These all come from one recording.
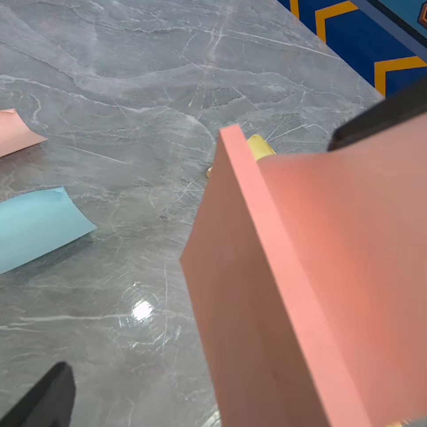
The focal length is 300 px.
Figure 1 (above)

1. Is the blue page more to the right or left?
left
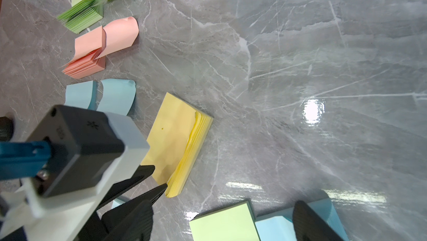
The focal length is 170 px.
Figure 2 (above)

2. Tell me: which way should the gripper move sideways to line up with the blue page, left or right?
left
